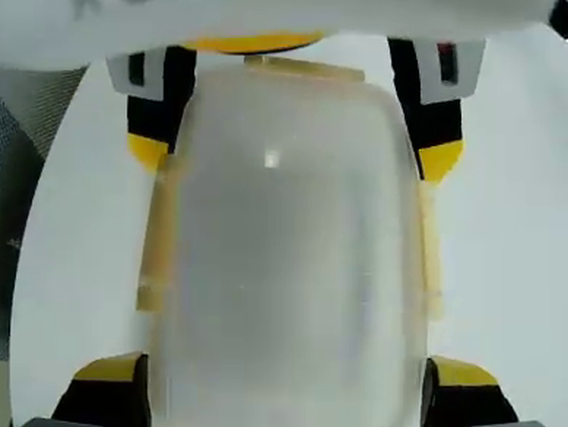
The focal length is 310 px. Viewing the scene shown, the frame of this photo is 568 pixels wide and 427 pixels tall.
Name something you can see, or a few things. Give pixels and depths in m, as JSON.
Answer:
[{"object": "container", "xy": [289, 263], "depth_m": 0.159}]

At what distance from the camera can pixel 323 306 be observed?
15.4cm

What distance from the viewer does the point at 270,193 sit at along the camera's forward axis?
16.9 cm

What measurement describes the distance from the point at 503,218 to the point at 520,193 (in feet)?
0.151

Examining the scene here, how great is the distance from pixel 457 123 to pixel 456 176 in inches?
5.91

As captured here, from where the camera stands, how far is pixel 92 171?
0.605 ft

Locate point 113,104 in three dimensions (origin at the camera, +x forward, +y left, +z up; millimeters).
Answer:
(203, 131, 85)

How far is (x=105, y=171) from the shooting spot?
7.31 inches

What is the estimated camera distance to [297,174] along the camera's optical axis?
0.174 m

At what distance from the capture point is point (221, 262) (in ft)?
0.506

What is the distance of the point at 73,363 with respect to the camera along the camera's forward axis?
0.472 ft

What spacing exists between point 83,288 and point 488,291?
286 millimetres

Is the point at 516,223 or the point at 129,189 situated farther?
the point at 516,223

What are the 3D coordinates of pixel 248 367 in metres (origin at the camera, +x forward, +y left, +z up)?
(0.139, 0.017, -0.076)

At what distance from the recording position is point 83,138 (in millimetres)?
191

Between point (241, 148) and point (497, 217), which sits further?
point (497, 217)

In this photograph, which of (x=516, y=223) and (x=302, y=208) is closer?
(x=302, y=208)

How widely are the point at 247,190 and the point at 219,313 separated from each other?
6.7 centimetres
